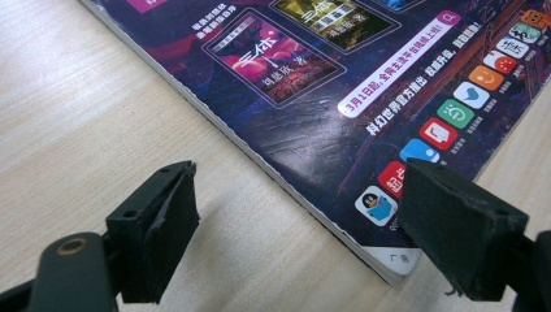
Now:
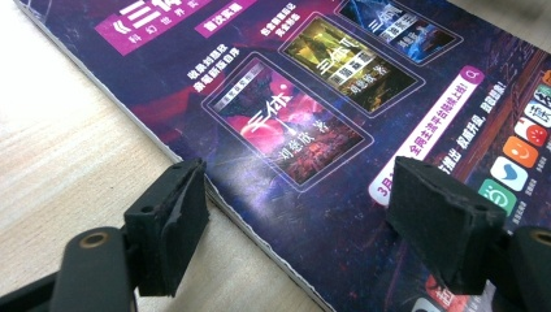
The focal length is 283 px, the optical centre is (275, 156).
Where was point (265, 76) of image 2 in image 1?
[256, 25]
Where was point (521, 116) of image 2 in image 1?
[492, 49]
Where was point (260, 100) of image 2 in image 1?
[250, 43]
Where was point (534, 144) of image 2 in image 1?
[501, 72]
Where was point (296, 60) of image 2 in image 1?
[284, 12]
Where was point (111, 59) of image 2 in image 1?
[132, 17]
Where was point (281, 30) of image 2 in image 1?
out of view
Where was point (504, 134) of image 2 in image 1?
[472, 64]
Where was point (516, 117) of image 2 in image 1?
[487, 50]
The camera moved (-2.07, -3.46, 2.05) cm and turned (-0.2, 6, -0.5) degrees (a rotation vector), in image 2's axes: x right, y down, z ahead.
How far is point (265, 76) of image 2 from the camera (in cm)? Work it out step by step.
Same point in image 1: (256, 25)
Lens distortion: small
Without the rotation = (256, 25) rotated by (0.2, -6, 0.5) degrees = (227, 22)
Parallax in y = 22 - 76 = -54 px
Pixels from centre = 22 - 156 = -134 px
Depth = (focal length * move down - pixels from centre * move ahead) / parallax = (283 * (-3.46) - (-134) * 2.05) / (-54) = (-979.18 - (-274.7)) / (-54) = -704.48 / (-54) = 13.0 cm
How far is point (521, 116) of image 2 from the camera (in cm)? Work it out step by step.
Same point in image 1: (492, 49)
Lens distortion: small
Without the rotation = (492, 49) rotated by (0.2, -6, 0.5) degrees = (449, 57)
Parallax in x = 449 - 521 = -72 px
Pixels from centre = 449 - 275 = 174 px
Depth = (focal length * move right - pixels from centre * move ahead) / parallax = (283 * (-2.07) - 174 * 2.05) / (-72) = (-585.81 - 356.7) / (-72) = -942.51 / (-72) = 13.1 cm
